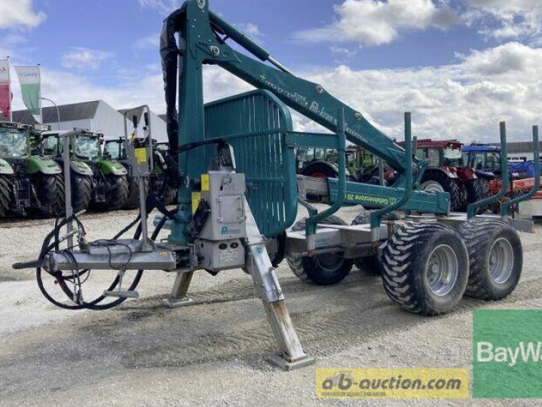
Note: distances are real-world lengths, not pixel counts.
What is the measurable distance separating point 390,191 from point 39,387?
3865 mm

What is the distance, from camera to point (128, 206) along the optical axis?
16.1 m

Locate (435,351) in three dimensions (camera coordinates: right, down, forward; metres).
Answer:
(1.32, 1.19, 4.25)

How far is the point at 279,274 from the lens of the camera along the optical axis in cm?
742

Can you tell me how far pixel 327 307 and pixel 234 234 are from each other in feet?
5.71

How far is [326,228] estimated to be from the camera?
599cm

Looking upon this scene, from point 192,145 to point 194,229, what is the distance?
771 mm

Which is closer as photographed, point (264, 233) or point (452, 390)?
point (452, 390)

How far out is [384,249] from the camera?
17.5 feet

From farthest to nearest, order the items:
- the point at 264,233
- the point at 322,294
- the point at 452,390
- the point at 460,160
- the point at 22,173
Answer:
the point at 460,160 > the point at 22,173 > the point at 322,294 > the point at 264,233 > the point at 452,390

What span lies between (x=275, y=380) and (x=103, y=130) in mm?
44441

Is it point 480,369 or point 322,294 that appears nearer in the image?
point 480,369

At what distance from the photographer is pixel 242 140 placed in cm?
482

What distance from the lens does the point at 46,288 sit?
6.68 m

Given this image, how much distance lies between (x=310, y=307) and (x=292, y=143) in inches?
80.3

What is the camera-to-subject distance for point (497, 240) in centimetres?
590

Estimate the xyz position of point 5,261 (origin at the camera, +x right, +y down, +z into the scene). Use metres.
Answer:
(-4.15, 0.91, 8.37)

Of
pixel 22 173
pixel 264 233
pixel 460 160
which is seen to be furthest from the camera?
pixel 460 160

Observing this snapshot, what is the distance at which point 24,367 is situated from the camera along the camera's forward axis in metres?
4.13

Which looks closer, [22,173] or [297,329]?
[297,329]

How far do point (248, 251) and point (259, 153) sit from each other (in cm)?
86

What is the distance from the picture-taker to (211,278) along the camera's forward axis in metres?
7.10

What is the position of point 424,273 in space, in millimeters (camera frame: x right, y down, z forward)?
(1459, 672, 5052)
